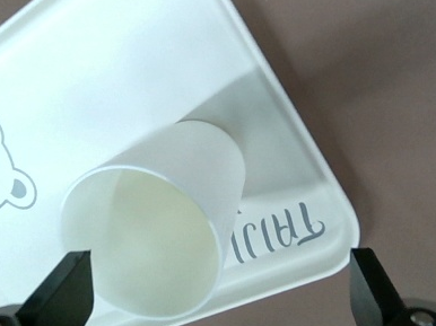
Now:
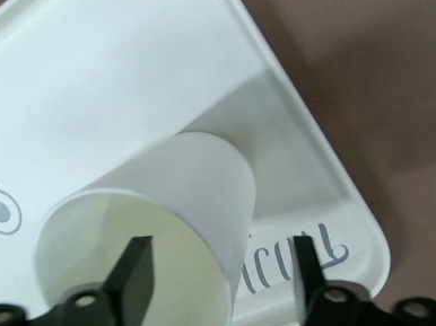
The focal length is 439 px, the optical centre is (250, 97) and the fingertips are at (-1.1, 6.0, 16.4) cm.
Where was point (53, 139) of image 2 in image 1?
[67, 124]
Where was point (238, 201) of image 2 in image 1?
[231, 181]
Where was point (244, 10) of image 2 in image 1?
[238, 17]
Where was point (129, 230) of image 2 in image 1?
[137, 203]
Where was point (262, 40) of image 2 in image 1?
[253, 43]
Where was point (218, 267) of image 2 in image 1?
[213, 238]
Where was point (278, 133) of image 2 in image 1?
[265, 122]
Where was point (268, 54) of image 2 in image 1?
[258, 55]
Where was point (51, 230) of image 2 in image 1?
[72, 201]
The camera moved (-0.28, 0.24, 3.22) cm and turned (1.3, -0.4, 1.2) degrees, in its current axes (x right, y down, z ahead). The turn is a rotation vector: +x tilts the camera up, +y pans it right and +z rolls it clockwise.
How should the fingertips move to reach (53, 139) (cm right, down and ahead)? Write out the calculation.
Same point in image 1: (67, 124)
Lens distortion: small
Without the rotation = (67, 124) rotated by (-1.3, 0.4, -1.2) degrees = (71, 138)
Parallax in x = 71 - 53 = 18 px
Pixels from centre = 71 - 250 = -179 px
Depth = (focal length * move right - pixels from centre * move ahead) / parallax = (439 * (-0.28) - (-179) * 3.22) / 18 = (-122.92 - (-576.38)) / 18 = 453.46 / 18 = 25.2 cm
Right of the camera = (x - centre x) * depth / focal length = (53 - 250) * 25.2 / 439 = -11.3 cm
Down from the camera = (y - centre y) * depth / focal length = (139 - 97) * 25.2 / 439 = 2.4 cm
From the fingertips = (right, down, depth) - fingertips = (-11.3, 2.4, 25.2) - (-1.1, 6.0, 16.4) = (-10.2, -3.6, 8.8) cm
Between the fingers? no
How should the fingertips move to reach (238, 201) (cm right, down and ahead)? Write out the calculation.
Same point in image 1: (231, 181)
Lens distortion: small
Without the rotation = (231, 181) rotated by (-1.3, 0.4, -1.2) degrees = (236, 192)
Parallax in y = 192 - 201 = -9 px, too small to triangulate
Depth by eye: about 17.7 cm
Right of the camera = (x - centre x) * depth / focal length = (238 - 250) * 17.7 / 439 = -0.5 cm
Down from the camera = (y - centre y) * depth / focal length = (201 - 97) * 17.7 / 439 = 4.2 cm
From the fingertips = (right, down, depth) - fingertips = (-0.5, 4.2, 17.7) - (-1.1, 6.0, 16.4) = (0.6, -1.8, 1.3) cm
Between the fingers? no
